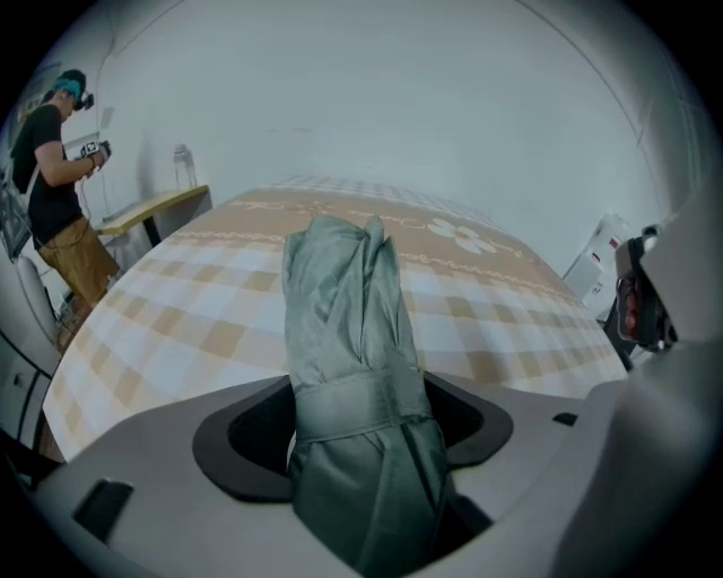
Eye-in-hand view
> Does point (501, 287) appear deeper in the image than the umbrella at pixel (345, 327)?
Yes.
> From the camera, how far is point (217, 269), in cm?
Roughly 16.6 centimeters.
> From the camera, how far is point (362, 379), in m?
Roughly 0.082 meters.
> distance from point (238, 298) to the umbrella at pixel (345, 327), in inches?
Roughly 4.6 inches.
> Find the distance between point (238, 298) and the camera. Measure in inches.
Roughly 5.6 inches.
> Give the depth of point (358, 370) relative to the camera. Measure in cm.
Roughly 8.6 centimeters.
